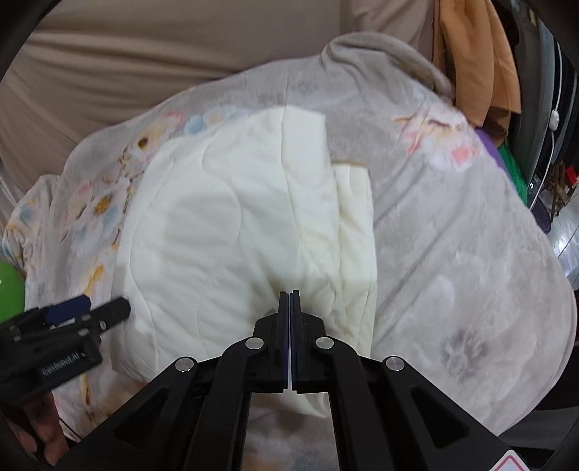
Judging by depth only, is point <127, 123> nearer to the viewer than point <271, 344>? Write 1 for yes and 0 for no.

0

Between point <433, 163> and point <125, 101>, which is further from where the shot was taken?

point <125, 101>

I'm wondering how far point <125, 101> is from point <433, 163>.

about 827 mm

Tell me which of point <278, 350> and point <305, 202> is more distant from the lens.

point <305, 202>

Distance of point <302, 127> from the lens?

about 179 mm

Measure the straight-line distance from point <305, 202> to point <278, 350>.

about 103 mm

